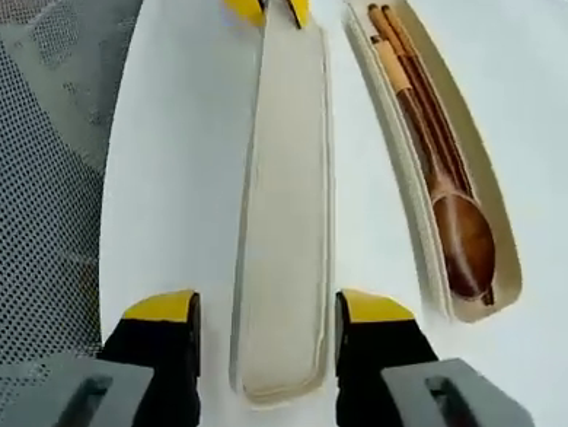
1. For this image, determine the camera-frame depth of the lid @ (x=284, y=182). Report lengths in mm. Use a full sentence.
The lid @ (x=284, y=182) sits 136 mm from the camera.
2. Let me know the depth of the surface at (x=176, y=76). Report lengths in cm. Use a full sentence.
The surface at (x=176, y=76) has a depth from the camera of 19.9 cm.
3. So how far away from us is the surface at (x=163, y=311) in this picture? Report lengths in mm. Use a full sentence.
In this image, the depth of the surface at (x=163, y=311) is roughly 93 mm.
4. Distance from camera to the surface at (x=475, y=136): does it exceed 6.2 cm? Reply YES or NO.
YES.
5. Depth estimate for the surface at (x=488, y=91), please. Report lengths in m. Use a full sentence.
From the lens, the surface at (x=488, y=91) is about 0.189 m away.
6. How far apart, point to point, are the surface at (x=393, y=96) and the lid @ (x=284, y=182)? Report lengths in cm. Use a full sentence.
The actual distance between the surface at (x=393, y=96) and the lid @ (x=284, y=182) is close to 9.5 cm.
